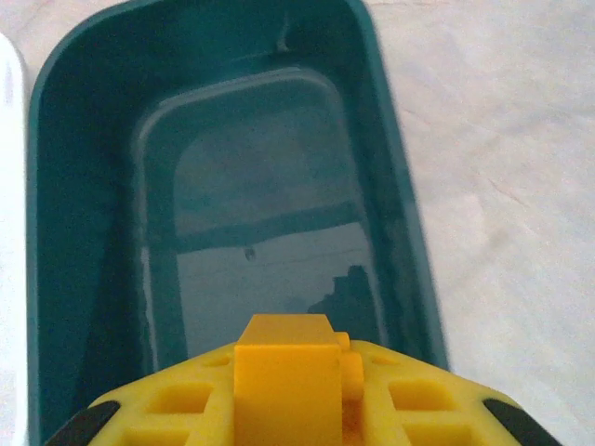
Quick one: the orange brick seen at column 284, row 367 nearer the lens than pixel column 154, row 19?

Yes.

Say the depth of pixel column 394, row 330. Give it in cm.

It's 18.2 cm away.

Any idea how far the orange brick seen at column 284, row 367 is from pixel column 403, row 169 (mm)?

Just about 97 mm.

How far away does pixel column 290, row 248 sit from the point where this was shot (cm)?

Roughly 20.4 cm from the viewpoint.

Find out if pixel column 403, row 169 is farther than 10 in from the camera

No.

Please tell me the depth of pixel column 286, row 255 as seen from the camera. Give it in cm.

20.4 cm from the camera.

